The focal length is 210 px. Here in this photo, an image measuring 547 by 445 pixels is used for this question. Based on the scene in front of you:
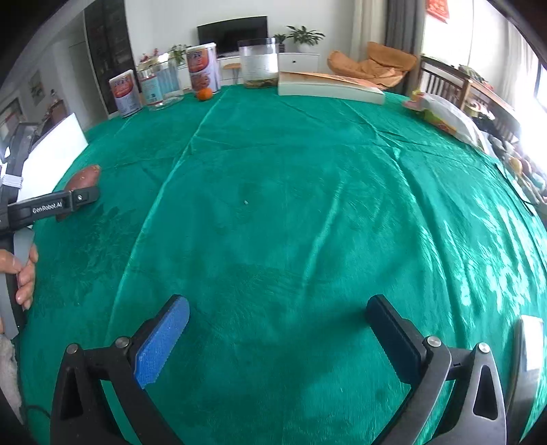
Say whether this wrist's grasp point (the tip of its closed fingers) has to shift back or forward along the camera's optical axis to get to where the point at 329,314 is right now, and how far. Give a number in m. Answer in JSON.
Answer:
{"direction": "back", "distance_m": 0.020}

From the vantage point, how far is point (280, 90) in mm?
317

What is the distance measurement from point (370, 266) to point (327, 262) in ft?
0.094

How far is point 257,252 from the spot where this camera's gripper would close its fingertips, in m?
0.029

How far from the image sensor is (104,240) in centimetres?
14.4

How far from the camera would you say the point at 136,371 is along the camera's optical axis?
49 millimetres

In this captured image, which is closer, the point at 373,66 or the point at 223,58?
the point at 373,66

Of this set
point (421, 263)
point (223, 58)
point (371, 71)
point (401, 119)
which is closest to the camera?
point (421, 263)

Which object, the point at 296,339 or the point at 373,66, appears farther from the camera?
the point at 373,66

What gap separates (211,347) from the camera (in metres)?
0.099

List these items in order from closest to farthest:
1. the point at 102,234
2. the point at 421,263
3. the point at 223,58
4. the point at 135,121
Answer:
1. the point at 421,263
2. the point at 102,234
3. the point at 135,121
4. the point at 223,58

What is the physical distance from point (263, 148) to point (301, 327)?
6.89 inches

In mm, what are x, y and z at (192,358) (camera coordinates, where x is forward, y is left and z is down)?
(95, 46, 68)

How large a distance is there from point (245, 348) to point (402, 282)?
0.338 feet

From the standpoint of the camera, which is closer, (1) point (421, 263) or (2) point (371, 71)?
(1) point (421, 263)

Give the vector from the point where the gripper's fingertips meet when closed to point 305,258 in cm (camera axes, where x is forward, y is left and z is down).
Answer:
(0.1, -1.7, -2.2)

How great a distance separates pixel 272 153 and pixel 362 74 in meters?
1.675

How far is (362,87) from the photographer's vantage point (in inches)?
11.82

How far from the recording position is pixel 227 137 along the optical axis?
0.228m

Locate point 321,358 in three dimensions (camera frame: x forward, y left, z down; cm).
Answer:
(9.4, -2.3, 6.4)

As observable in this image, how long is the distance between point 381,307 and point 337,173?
128 millimetres

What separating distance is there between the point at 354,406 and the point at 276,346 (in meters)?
0.055

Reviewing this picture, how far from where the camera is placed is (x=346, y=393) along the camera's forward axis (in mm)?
82

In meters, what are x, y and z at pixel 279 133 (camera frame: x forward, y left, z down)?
(0.227, -0.004, -0.119)

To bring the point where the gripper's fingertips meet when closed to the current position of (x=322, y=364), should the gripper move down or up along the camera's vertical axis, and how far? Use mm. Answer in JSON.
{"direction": "down", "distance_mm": 30}

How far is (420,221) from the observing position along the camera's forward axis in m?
0.145

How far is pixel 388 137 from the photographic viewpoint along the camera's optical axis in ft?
0.742
